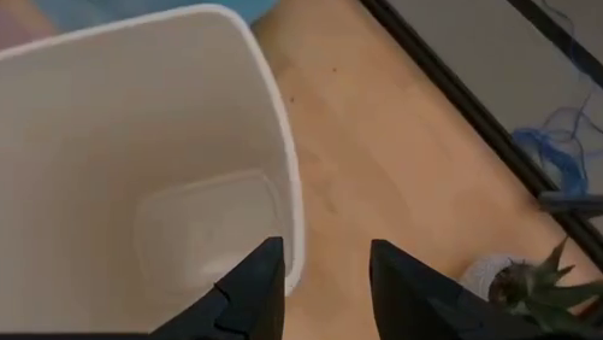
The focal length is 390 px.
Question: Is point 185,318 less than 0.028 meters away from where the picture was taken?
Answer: no

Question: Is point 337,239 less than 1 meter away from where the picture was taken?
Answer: yes

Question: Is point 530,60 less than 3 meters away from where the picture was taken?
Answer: yes

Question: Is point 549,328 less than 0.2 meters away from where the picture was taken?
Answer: no

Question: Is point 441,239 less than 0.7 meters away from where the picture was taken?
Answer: yes

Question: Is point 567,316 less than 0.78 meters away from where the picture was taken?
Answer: yes

